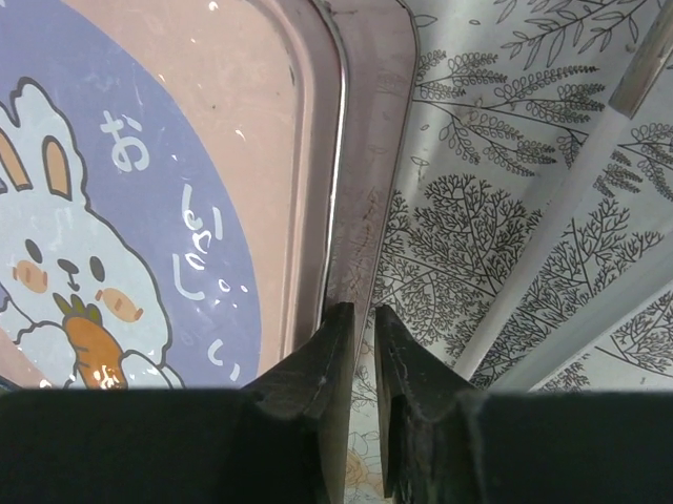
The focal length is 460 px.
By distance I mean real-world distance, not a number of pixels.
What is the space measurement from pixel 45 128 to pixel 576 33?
155mm

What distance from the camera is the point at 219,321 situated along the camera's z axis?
0.463ft

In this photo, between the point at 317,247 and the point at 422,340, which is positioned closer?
the point at 317,247

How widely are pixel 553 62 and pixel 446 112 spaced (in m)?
0.04

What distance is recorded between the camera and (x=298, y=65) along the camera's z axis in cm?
9.0

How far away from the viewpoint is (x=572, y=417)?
0.03 meters

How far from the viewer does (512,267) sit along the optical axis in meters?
0.16

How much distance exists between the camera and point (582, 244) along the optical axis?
149mm

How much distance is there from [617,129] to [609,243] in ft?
0.12

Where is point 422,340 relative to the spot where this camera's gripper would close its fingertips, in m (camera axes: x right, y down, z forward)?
(0.028, 0.018, 0.045)

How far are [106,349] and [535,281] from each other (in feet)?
0.54

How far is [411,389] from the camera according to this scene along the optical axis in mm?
78

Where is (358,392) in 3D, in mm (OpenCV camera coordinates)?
(11, 69, 224)

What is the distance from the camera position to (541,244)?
15.4 centimetres

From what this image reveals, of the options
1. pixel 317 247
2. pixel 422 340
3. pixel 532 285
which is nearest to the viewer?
pixel 317 247

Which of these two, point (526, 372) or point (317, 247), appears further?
point (526, 372)

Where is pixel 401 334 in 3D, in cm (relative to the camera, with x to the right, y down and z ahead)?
(1.6, 2.1, 11.3)

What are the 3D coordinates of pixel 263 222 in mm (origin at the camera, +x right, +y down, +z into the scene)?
(-18, -7, 114)

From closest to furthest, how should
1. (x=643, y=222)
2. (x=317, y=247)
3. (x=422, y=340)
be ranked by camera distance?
1. (x=317, y=247)
2. (x=643, y=222)
3. (x=422, y=340)

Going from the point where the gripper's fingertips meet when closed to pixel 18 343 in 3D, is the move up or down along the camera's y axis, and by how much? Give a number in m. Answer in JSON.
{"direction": "down", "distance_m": 0.020}

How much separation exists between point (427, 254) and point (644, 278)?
0.07m

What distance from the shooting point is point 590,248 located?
149 millimetres

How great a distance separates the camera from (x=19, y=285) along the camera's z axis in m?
0.18

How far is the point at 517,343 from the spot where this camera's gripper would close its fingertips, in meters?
0.07

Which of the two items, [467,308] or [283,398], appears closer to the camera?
[283,398]

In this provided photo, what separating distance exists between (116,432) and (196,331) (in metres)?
0.12

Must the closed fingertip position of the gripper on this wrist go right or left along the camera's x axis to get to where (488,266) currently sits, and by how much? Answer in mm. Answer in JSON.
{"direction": "right", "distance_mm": 48}
